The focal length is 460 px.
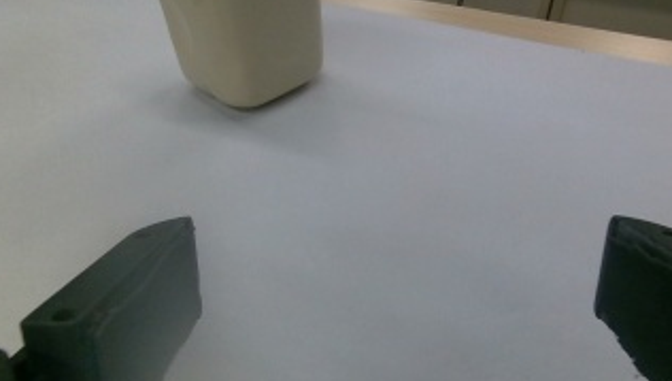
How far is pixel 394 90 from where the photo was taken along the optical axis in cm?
31.8

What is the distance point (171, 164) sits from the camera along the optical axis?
0.270 m

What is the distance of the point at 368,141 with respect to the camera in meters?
0.277

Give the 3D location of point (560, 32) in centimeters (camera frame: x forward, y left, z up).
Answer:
(42.2, -20.8, 14.6)

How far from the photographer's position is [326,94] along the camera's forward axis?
0.318 meters

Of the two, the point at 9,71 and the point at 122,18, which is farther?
the point at 122,18

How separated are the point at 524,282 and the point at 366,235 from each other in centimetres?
7.4

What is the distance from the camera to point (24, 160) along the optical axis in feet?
0.913

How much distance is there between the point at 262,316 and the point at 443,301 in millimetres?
76

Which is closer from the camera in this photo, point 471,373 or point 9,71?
point 471,373

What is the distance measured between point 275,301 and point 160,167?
11.9cm

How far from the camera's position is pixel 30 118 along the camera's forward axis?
314 mm

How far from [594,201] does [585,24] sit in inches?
52.63

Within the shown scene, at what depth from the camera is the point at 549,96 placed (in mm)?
305

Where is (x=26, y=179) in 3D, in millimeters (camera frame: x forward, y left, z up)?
(266, 174, 6)

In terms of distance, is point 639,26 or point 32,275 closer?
point 32,275

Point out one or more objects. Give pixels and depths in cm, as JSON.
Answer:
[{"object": "cup", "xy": [241, 20], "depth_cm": 26.3}]

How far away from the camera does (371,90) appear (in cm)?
31.9
